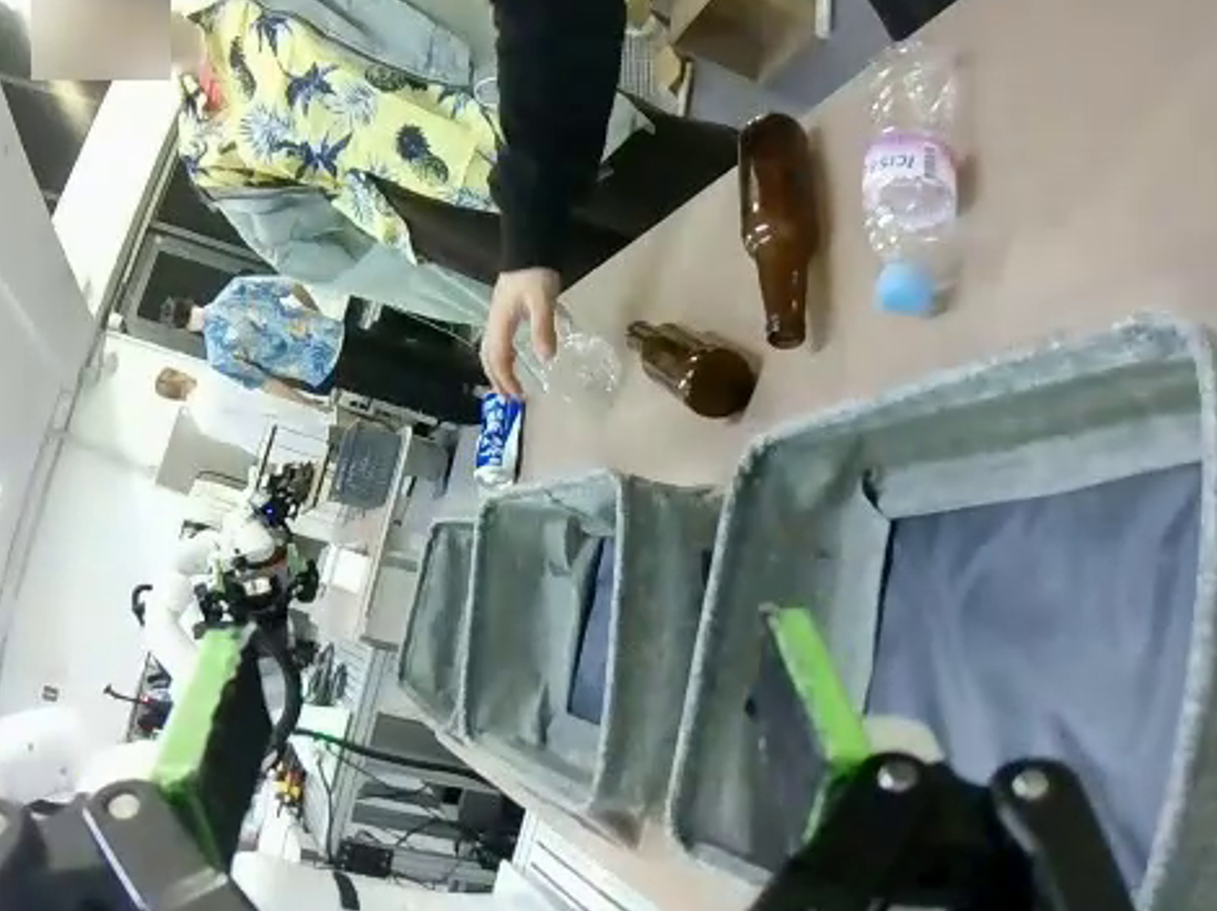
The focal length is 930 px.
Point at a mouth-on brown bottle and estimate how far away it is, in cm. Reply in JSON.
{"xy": [775, 151], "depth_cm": 64.3}
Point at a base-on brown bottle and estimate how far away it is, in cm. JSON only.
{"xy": [710, 379], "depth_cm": 65.3}
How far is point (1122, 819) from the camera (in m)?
0.260
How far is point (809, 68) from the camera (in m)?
2.515
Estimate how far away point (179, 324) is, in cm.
511.5
